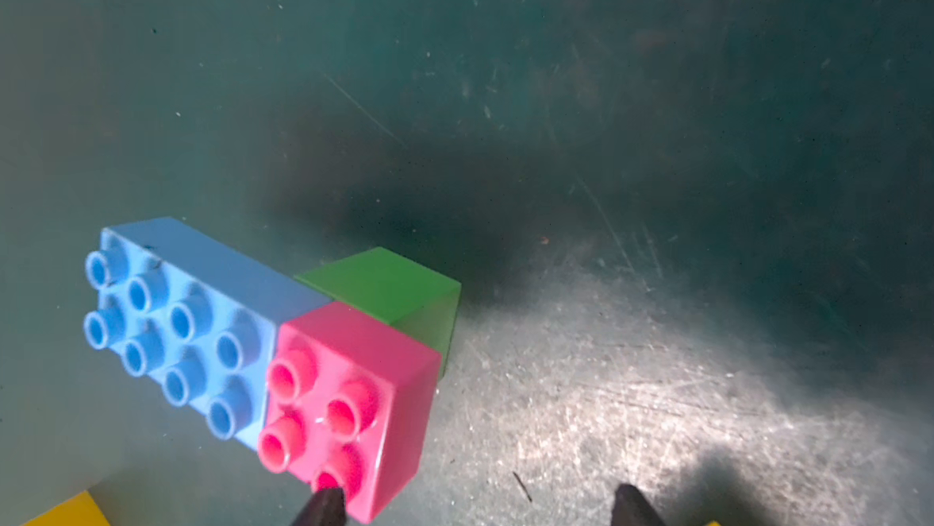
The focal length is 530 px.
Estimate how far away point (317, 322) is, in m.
0.121
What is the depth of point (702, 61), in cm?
12.7
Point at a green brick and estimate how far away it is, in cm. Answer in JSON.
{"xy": [378, 280], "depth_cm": 15.2}
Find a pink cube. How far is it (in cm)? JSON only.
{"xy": [351, 379], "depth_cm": 11.1}
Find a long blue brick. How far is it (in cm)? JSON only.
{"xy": [192, 313], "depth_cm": 12.3}
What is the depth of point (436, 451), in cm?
17.5
